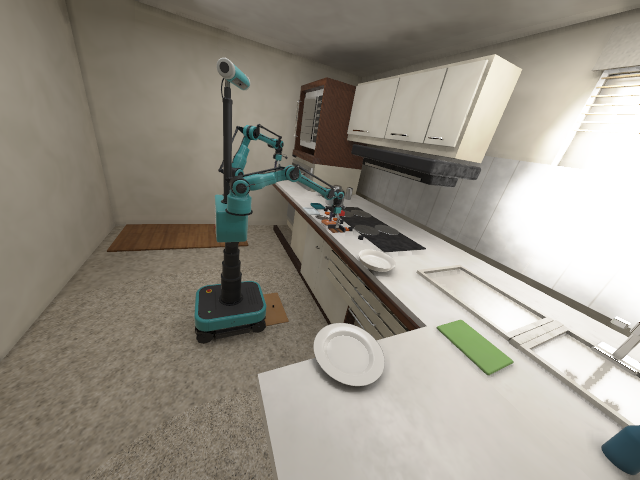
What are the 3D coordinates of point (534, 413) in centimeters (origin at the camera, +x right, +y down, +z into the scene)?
(70.2, 56.8, 73.9)

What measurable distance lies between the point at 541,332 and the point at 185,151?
4.015m

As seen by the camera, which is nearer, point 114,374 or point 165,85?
point 114,374

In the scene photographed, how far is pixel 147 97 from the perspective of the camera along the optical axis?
2.800 metres

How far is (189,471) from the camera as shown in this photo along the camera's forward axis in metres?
1.143

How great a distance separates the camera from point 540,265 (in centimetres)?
172.2

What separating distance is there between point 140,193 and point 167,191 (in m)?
0.329

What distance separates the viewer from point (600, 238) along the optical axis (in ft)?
4.765

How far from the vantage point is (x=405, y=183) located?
9.466ft

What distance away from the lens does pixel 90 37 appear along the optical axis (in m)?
2.420

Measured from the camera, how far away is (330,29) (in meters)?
2.284

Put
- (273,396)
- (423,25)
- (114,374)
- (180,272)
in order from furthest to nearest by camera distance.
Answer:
(180,272)
(423,25)
(114,374)
(273,396)

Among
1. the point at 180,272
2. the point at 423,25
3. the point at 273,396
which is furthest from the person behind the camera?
the point at 180,272

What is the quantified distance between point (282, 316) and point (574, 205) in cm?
240.8

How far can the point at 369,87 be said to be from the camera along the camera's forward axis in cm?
249.6

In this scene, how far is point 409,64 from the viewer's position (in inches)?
110.73

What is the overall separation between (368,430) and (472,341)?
2.094 feet

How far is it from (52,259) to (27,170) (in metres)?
0.739

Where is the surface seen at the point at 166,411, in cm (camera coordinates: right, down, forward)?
(-92.0, 102.8, 135.4)

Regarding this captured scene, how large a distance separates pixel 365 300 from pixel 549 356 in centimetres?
85.7

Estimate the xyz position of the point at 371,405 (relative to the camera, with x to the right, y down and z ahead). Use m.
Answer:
(0.154, 0.496, 0.677)

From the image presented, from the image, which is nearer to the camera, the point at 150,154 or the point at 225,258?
the point at 225,258

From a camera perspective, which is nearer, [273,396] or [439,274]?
[273,396]
